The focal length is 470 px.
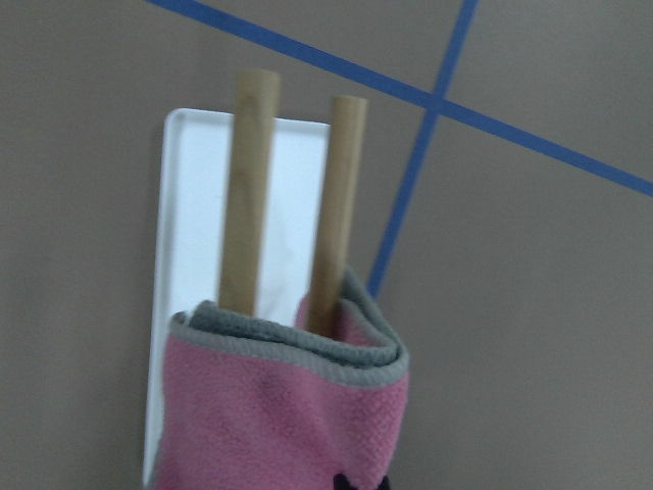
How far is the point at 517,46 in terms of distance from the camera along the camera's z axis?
0.319 m

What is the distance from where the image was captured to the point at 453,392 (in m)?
0.353

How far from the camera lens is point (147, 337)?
0.289 meters

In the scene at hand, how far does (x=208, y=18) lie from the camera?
0.881 feet

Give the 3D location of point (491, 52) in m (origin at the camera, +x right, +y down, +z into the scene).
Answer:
(0.109, -0.130, 0.315)

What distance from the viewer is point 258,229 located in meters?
0.163

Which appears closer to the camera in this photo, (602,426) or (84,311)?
(84,311)

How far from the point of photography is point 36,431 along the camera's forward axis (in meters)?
0.282

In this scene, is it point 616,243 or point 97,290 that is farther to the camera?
point 616,243

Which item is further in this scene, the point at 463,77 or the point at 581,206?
the point at 581,206

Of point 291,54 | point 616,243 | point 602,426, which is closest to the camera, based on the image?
point 291,54

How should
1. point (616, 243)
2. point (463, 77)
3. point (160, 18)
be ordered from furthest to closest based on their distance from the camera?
point (616, 243), point (463, 77), point (160, 18)

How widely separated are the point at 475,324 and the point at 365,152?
0.150 meters

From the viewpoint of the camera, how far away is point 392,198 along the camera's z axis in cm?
31.4

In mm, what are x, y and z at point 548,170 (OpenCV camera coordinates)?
(159, -55, 341)

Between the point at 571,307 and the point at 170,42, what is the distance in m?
0.336

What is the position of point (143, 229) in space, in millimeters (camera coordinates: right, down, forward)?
(-108, -11, 278)

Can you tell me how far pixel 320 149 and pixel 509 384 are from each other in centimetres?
23.0

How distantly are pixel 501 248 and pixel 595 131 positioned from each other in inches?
4.35

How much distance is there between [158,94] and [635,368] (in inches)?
16.50

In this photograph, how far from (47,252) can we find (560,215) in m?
0.341

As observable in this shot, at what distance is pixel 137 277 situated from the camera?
0.924 feet

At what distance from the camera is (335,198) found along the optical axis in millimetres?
195
